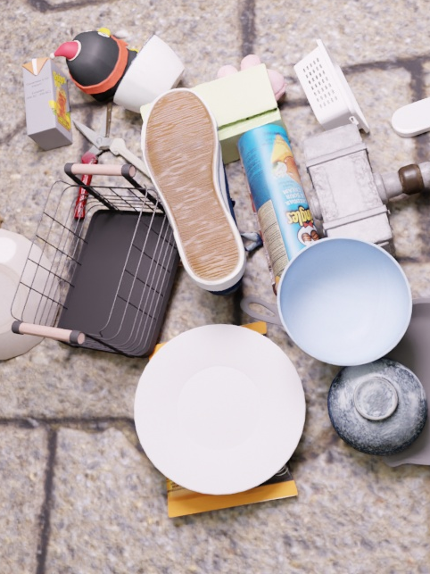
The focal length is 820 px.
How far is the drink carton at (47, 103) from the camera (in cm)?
127.1
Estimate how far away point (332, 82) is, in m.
1.091
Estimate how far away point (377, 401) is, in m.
0.897
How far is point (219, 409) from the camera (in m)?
0.995
